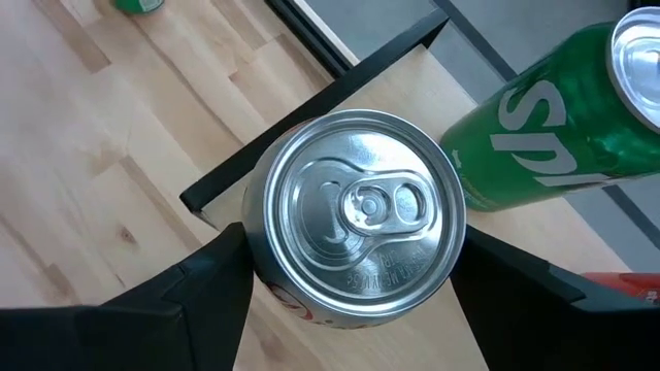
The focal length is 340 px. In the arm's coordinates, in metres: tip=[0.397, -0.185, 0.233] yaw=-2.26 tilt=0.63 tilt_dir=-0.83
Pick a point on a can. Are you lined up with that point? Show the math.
Can: at (355, 210)
Going straight down, the gripper lands at: (361, 239)
Offset right in the picture: about -0.007 m
Offset up in the picture: about 0.004 m
Picture right, in the arm's axes = (cos(yaw), sin(yaw)) = (cos(-2.26), sin(-2.26)) = (-0.636, -0.772)
Picture up, in the arm's axes = (-sin(yaw), cos(yaw)) = (0.772, -0.636)
Move = offset right * picture right + offset up * picture up = -0.007 * (-0.636, -0.772) + 0.004 * (0.772, -0.636) = (0.008, 0.003) m
Goal = tip + move = (0.397, -0.185) + (0.008, 0.003) = (0.405, -0.182) m
Length of the move = sqrt(0.008^2 + 0.003^2) = 0.009 m
Lined up (within 0.02 m)? 0.009 < 0.02, so yes
